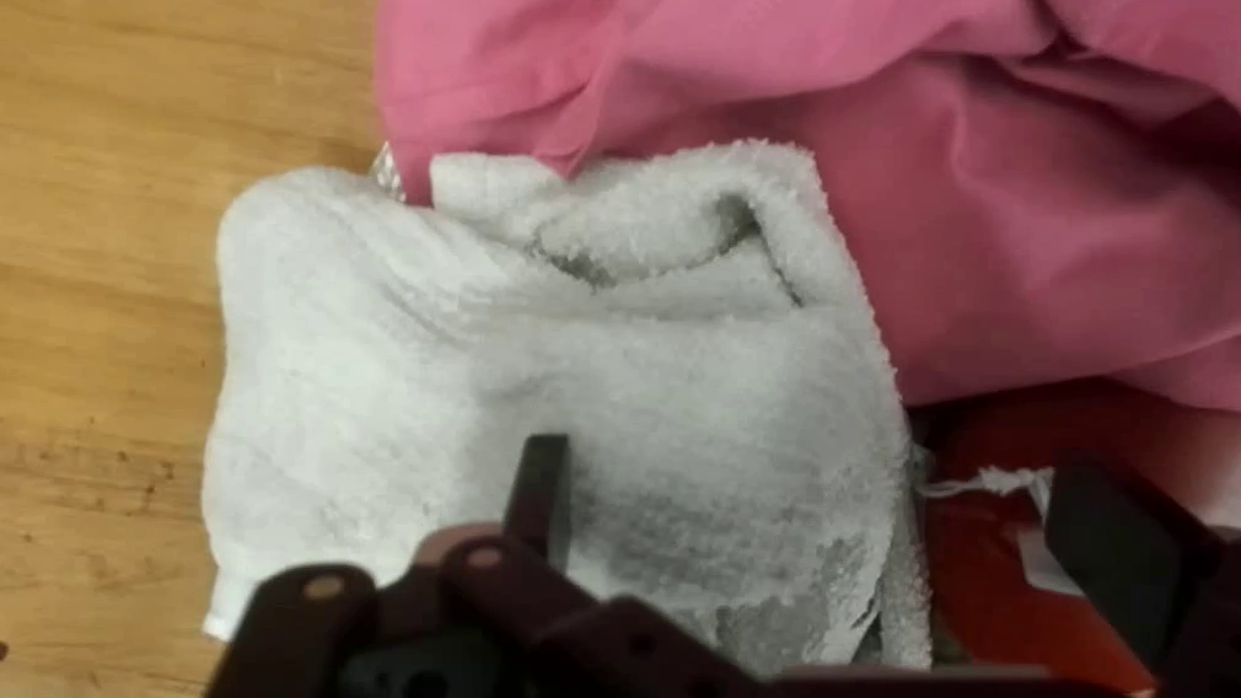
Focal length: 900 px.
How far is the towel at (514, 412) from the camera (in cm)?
18.7
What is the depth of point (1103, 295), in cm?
18.1
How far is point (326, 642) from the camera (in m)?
0.097
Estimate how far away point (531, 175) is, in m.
0.203
